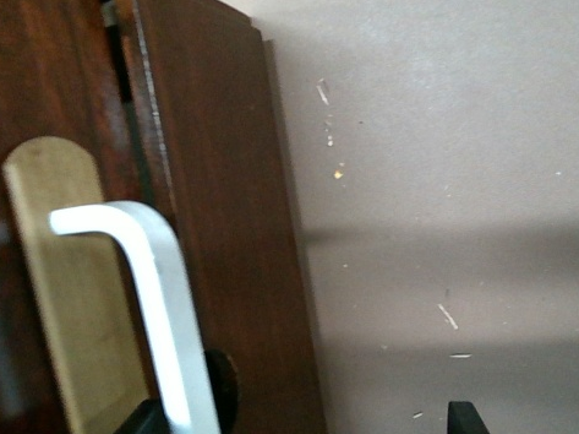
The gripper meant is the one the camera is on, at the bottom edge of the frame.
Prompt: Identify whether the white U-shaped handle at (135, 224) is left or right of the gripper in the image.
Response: Left.

